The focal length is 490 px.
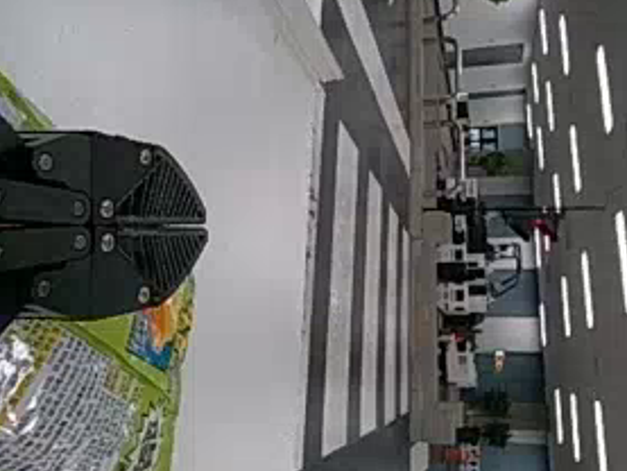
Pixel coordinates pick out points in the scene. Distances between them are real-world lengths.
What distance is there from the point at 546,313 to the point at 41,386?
1436.5 centimetres

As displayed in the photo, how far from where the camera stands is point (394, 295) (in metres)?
5.406

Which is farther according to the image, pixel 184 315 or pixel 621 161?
pixel 621 161

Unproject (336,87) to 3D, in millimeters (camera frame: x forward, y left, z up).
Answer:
(3503, -168, 1066)

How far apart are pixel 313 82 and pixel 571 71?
9.235 meters

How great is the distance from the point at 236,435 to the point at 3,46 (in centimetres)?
36.0

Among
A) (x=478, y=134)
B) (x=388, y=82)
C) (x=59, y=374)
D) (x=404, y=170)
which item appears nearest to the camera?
(x=59, y=374)

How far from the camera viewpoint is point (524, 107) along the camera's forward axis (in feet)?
41.141

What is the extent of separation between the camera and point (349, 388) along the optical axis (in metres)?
3.594

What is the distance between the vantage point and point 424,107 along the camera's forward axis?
730.5 centimetres

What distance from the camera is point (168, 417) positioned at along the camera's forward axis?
29.5cm

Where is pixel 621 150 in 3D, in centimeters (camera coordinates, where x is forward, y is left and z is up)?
(569.2, -379.7, 104.7)

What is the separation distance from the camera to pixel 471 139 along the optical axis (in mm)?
13185

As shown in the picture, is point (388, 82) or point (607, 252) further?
point (607, 252)

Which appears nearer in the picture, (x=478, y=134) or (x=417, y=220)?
(x=417, y=220)

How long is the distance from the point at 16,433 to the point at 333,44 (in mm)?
3563

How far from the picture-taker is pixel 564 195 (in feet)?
30.707

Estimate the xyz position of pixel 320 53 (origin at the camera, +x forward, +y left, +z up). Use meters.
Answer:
(0.650, -0.010, 0.243)

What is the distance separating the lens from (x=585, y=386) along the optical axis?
8.244m

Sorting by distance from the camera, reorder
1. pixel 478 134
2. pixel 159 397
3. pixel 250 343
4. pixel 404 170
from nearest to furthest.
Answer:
pixel 159 397 → pixel 250 343 → pixel 404 170 → pixel 478 134

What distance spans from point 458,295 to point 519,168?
5.507m

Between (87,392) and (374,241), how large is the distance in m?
4.386

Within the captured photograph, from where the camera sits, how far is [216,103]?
0.453 metres
